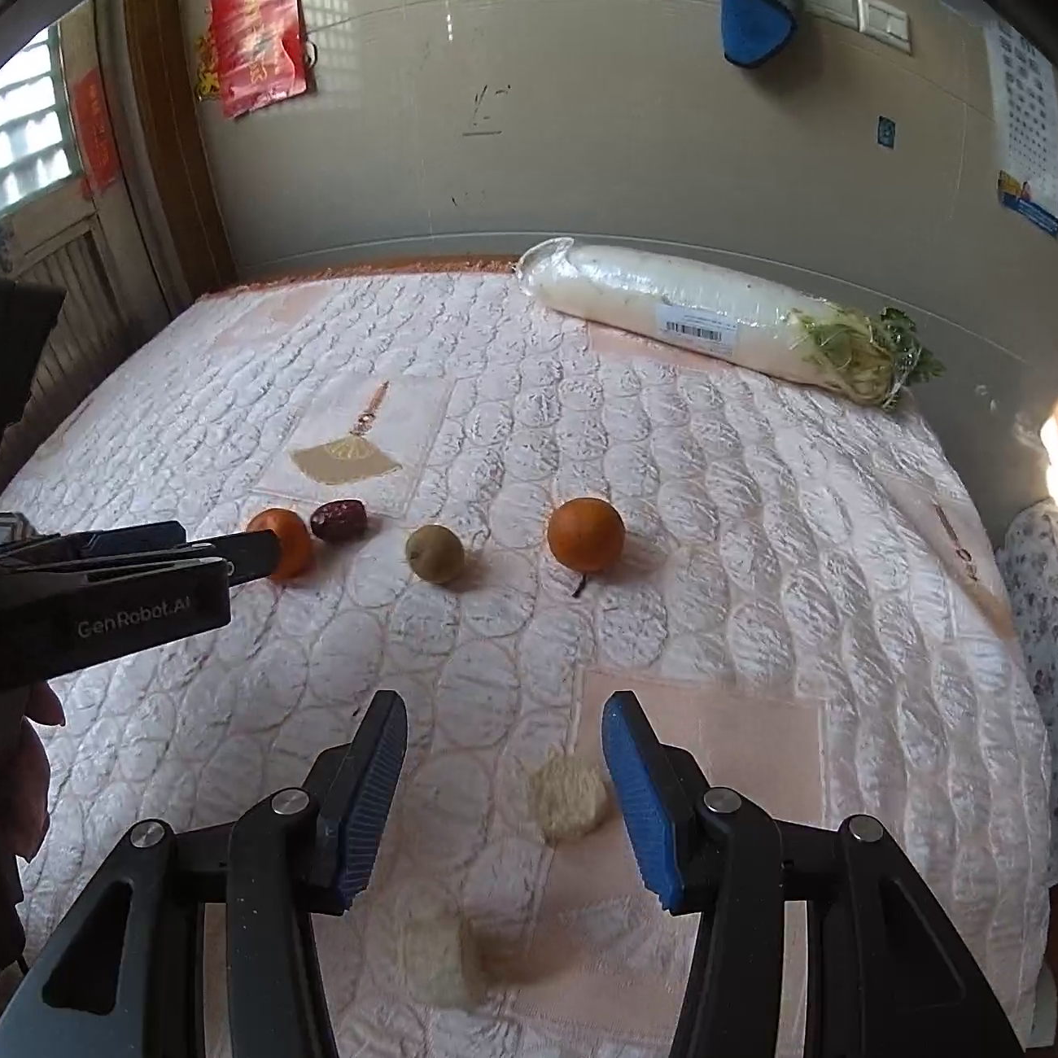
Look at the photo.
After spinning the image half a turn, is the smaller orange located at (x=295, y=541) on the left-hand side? no
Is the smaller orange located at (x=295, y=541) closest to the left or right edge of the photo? left
